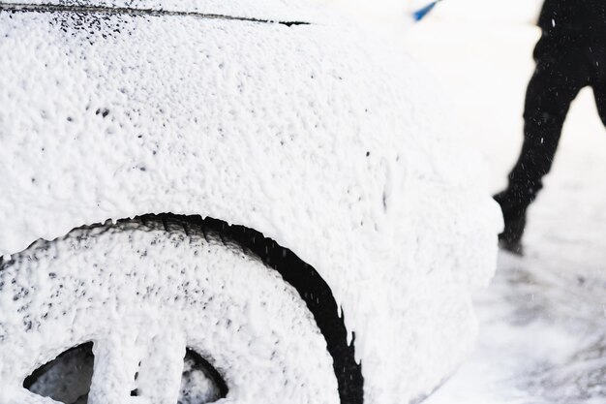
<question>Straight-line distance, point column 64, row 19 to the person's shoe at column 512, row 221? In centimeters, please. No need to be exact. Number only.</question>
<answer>239</answer>
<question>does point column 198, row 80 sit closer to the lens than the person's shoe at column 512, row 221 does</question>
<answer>Yep.</answer>
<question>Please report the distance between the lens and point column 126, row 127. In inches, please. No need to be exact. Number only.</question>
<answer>89</answer>
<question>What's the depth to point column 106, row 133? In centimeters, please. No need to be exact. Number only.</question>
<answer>225</answer>
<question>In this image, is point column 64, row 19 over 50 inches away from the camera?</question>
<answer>Yep.</answer>
